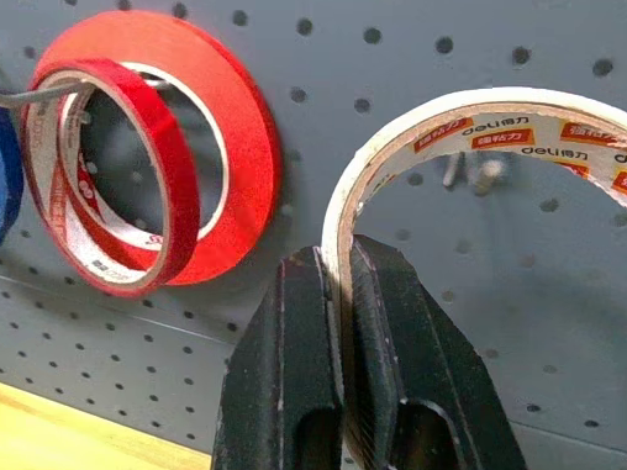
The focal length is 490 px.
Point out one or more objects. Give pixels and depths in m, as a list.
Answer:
- tape (494,253): 0.201 m

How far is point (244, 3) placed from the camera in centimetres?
17.8

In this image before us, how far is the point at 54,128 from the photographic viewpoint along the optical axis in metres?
0.20

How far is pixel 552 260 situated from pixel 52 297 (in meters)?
0.28

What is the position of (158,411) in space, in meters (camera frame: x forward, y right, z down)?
(0.321, -0.104, 0.118)

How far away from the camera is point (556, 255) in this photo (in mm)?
196

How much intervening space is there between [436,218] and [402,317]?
0.445 ft

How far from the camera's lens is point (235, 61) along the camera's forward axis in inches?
7.30

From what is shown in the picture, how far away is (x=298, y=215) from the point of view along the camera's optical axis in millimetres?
214

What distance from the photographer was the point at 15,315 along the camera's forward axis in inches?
12.51

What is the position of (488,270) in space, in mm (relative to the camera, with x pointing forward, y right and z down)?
(206, 72, 15)

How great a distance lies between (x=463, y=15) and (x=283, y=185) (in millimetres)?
94

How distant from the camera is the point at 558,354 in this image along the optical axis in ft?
0.72

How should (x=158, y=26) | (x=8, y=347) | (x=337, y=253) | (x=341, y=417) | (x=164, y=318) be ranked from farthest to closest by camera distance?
(x=8, y=347) → (x=164, y=318) → (x=158, y=26) → (x=337, y=253) → (x=341, y=417)

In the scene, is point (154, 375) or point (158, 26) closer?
point (158, 26)

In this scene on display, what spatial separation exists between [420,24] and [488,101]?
0.09 m

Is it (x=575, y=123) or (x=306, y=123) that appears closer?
(x=575, y=123)

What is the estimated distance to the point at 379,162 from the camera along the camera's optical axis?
0.09 m
